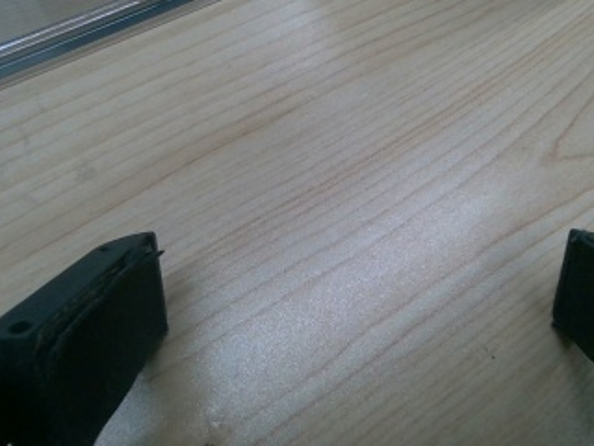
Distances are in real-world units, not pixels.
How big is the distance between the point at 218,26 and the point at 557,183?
0.399ft

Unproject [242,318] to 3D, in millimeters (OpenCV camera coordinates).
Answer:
(-13, 23, 98)

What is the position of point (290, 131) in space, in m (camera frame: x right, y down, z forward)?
(-0.002, -0.028, 0.122)

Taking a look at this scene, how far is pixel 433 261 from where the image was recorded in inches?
3.99

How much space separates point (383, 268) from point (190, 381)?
5.3 cm

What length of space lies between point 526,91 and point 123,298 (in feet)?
0.421

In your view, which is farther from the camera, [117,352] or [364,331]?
[364,331]

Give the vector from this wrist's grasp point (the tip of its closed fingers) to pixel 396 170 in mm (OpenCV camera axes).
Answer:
(13, -23, 1)

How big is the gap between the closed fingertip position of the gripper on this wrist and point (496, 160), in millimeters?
50

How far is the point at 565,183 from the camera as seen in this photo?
109 mm

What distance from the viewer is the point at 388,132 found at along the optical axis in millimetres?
120

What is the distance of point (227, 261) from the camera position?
104 mm

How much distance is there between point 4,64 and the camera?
13.5 centimetres

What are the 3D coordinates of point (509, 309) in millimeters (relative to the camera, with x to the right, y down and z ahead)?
(51, 21, 95)

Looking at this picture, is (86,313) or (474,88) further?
(474,88)

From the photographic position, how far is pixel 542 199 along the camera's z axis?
107 millimetres

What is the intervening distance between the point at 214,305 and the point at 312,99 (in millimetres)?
70

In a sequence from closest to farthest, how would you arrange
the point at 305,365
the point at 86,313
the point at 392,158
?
the point at 86,313, the point at 305,365, the point at 392,158

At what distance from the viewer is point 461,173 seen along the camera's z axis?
11.2cm

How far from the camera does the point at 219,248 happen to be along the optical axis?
0.106 metres

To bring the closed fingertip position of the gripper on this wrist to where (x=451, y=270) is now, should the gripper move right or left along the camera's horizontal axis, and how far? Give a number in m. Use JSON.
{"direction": "right", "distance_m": 0.024}

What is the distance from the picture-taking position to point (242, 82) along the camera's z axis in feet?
0.431

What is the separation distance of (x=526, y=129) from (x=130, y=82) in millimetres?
125

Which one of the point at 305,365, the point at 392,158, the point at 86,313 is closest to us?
the point at 86,313

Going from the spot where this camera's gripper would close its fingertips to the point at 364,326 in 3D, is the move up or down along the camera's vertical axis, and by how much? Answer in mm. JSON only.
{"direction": "down", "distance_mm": 17}

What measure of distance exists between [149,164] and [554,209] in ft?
0.375

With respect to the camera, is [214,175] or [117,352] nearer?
[117,352]
